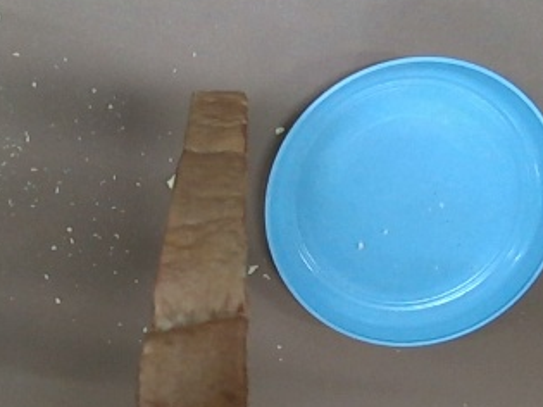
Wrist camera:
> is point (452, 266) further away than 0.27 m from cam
yes
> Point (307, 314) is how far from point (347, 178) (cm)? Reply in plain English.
Point (347, 178) and point (307, 314) sit about 10.6 cm from each other.
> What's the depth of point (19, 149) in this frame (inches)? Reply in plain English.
From where the picture was taken, point (19, 149) is about 17.1 in away.
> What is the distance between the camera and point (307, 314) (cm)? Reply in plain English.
Measured from the camera, point (307, 314) is 48.5 cm away.
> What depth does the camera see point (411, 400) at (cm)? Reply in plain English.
Point (411, 400) is at a depth of 51.1 cm.
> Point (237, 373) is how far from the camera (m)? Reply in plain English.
Seen from the camera, point (237, 373) lies at a depth of 0.120 m.
